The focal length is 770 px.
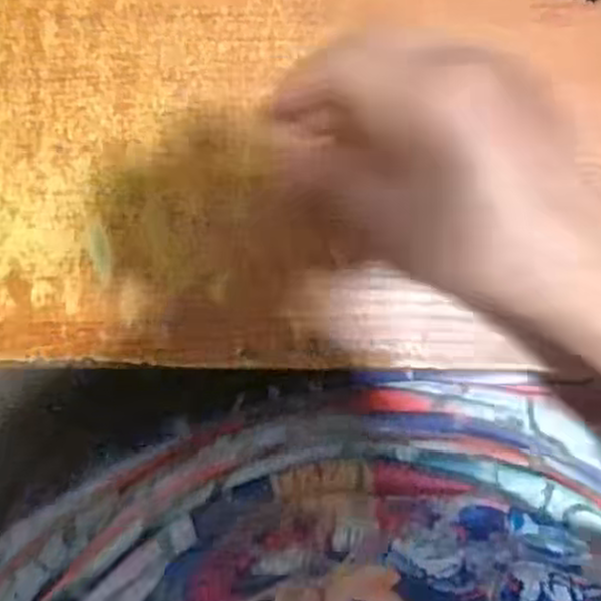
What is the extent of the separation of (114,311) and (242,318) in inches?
2.22

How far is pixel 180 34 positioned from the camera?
0.338m

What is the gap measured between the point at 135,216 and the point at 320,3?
126 millimetres

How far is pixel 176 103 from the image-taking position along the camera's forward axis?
0.342 m

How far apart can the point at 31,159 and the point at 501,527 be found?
0.824ft

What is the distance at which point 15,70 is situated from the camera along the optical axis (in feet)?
1.129

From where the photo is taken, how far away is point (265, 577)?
0.959 feet

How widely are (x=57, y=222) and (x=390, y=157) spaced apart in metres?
0.167

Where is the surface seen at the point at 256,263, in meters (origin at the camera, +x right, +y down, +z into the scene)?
(-0.019, -0.018, 0.348)

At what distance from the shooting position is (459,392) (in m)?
0.417

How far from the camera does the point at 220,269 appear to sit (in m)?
0.347

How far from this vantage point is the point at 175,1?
1.104 feet

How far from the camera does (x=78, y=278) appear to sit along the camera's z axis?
1.154ft

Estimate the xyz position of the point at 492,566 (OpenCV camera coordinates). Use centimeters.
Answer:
(6.6, 8.9, 27.9)

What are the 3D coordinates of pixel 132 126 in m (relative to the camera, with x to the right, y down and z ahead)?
(-0.075, -0.079, 0.344)

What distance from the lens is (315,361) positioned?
352 mm
